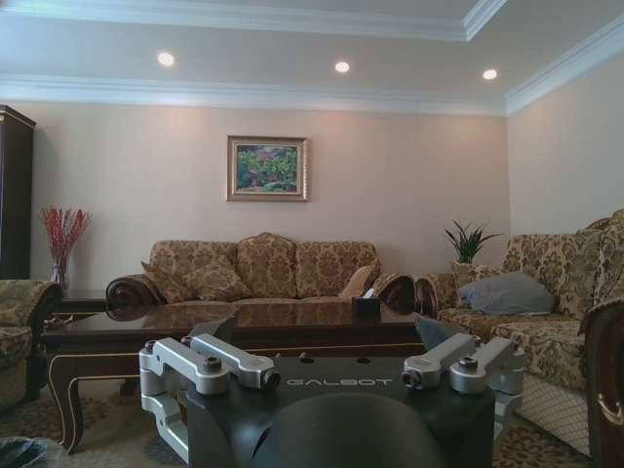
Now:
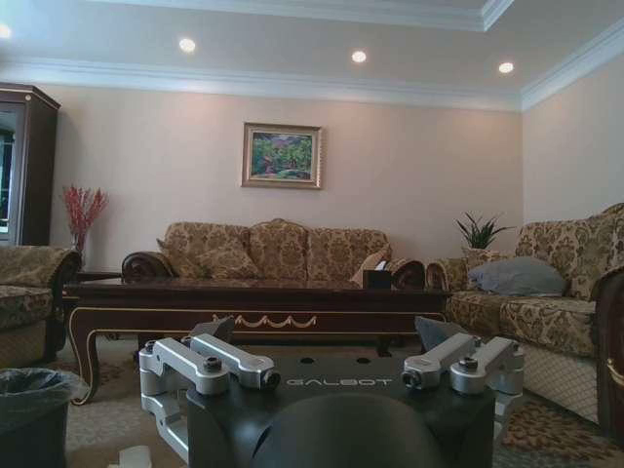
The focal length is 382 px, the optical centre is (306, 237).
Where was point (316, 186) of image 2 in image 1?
[302, 198]
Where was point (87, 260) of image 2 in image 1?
[70, 283]
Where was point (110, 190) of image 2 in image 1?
[92, 209]
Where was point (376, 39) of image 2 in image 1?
[359, 50]
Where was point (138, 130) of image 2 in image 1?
[119, 146]
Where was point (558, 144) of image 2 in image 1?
[543, 150]
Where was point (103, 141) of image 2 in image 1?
[83, 159]
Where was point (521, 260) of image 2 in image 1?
[509, 277]
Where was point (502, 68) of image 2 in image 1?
[486, 75]
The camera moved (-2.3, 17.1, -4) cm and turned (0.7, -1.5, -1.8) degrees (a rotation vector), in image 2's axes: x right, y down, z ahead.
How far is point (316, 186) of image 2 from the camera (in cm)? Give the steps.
Match in image 1: (302, 198)
Lens distortion: small
With the camera's turn undone = (302, 198) rotated by (-0.7, 1.5, 1.8) degrees = (313, 203)
Shift in y = 203 - 186 = 17 px
Pixels from centre = 203 - 237 = -34 px
Depth = (focal length · move down - pixels from centre · move ahead) / shift = (382 · 17.1 - (-34) · (-4)) / 17 = (6532.2 - 136) / 17 = 6396.2 / 17 = 376.2 cm
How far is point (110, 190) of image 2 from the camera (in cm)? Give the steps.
Match in image 1: (92, 209)
Lens distortion: small
With the camera's turn undone = (92, 209) rotated by (-0.7, 1.5, 1.8) degrees = (106, 208)
Shift in y = 208 - 190 = 18 px
Pixels from centre = 208 - 237 = -29 px
Depth = (focal length · move down - pixels from centre · move ahead) / shift = (382 · 17.1 - (-29) · (-4)) / 18 = (6532.2 - 116) / 18 = 6416.2 / 18 = 356.5 cm
